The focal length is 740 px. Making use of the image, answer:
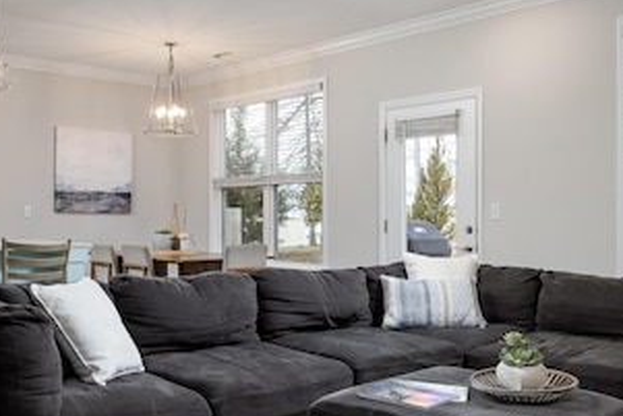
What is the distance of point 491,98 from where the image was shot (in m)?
5.67

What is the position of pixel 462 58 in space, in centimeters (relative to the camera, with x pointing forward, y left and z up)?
(587, -117, 115)

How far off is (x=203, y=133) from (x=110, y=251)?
77.6 inches

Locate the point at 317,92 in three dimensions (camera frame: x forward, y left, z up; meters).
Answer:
(7.03, -0.05, 1.09)

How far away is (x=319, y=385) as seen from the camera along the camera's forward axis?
322 centimetres

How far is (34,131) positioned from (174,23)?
7.48ft

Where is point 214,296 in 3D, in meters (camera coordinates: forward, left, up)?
(3.71, 0.49, -0.45)

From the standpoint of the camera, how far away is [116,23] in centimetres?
611

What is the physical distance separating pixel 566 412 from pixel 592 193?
118 inches

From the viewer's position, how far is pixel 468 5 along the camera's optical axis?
225 inches

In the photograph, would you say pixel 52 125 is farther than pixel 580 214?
Yes

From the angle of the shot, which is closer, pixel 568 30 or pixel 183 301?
pixel 183 301

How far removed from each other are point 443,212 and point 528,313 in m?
1.64

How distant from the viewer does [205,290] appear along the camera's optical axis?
3.71 meters

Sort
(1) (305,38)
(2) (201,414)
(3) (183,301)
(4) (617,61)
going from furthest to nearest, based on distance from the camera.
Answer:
1. (1) (305,38)
2. (4) (617,61)
3. (3) (183,301)
4. (2) (201,414)

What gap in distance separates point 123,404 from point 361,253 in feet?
13.4

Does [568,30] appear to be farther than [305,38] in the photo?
No

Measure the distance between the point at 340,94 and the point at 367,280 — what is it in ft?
8.61

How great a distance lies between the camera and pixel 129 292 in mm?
3448

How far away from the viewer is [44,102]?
754 centimetres

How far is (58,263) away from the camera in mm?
4717

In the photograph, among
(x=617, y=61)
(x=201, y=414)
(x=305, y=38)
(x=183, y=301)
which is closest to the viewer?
(x=201, y=414)

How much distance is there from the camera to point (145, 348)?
342 cm
